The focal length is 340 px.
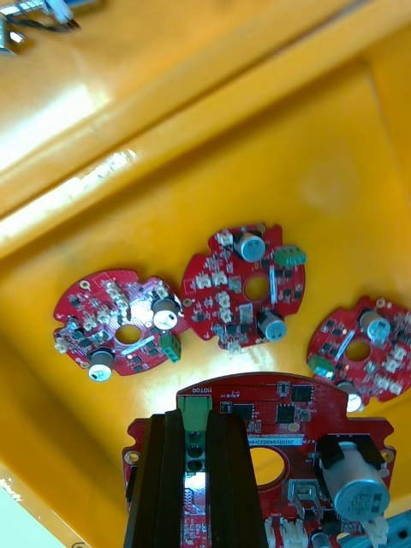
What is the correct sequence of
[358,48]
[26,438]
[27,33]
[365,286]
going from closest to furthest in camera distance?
[358,48] → [27,33] → [26,438] → [365,286]

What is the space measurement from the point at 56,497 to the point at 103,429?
6.1 cm

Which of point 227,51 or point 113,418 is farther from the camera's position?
point 113,418

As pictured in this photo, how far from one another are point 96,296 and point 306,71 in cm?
17.3

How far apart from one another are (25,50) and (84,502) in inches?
11.76

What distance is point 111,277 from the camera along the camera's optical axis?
21.8 cm

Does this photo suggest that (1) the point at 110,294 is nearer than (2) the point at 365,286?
Yes

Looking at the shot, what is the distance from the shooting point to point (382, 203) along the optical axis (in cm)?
22.8

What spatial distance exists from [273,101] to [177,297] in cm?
13.5

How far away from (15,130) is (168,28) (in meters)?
0.107

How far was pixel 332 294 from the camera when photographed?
0.249 metres

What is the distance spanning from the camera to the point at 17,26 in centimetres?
18.1

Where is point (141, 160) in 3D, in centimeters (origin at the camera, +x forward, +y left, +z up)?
(14.8, 2.5, 4.6)

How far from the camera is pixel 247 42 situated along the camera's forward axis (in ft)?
0.461

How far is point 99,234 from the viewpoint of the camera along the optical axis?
0.220 meters

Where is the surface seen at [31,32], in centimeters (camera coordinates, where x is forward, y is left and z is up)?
(18.3, 9.2, 12.9)

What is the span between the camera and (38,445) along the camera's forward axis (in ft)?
0.747

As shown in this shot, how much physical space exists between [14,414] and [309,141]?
0.858 feet

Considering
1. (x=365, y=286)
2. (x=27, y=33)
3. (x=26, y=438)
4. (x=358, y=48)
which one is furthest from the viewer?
(x=365, y=286)

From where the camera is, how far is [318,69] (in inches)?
5.55

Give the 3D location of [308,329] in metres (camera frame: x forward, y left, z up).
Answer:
(0.257, -0.085, -0.049)

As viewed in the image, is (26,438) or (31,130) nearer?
(31,130)

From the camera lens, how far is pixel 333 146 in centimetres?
21.2
